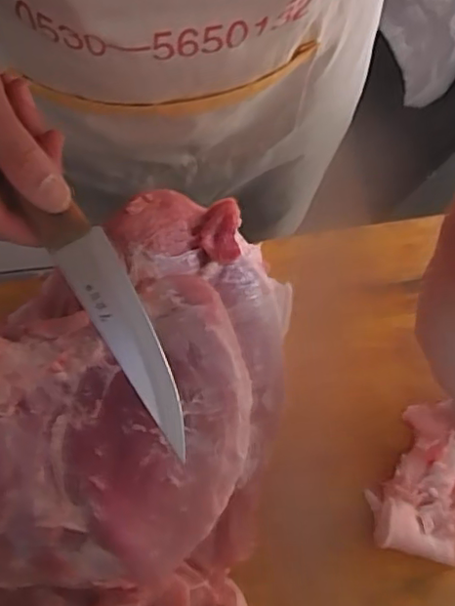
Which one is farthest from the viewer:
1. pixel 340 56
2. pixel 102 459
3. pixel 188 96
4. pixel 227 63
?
pixel 340 56

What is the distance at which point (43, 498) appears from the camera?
13.38 inches

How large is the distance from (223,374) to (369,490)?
203 mm

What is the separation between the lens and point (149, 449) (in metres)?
0.343

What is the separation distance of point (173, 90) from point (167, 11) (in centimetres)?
10.4

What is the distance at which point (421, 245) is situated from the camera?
52.4 cm

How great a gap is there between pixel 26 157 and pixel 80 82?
0.153m

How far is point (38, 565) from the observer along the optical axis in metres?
0.361

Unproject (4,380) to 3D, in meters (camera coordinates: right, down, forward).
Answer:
(-0.139, 0.048, 0.351)

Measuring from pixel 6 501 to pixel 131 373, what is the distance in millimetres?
114

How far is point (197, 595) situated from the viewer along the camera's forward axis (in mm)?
412

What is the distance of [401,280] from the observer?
0.514 m

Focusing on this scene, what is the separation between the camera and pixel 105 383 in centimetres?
35.0

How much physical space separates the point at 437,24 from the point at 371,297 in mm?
626

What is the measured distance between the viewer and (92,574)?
36.0cm

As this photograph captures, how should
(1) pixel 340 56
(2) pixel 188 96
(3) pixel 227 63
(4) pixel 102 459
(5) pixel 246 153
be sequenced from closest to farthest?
(4) pixel 102 459, (3) pixel 227 63, (2) pixel 188 96, (1) pixel 340 56, (5) pixel 246 153

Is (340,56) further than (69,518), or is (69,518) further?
(340,56)

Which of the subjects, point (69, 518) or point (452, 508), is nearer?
point (69, 518)

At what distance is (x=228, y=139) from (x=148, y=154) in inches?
3.30

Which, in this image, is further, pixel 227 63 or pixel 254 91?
pixel 254 91

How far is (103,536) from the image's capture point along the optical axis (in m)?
0.340

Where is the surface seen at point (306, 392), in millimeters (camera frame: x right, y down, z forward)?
(64, 76, 499)

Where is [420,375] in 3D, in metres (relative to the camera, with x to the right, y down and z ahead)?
(0.157, 0.060, 0.501)
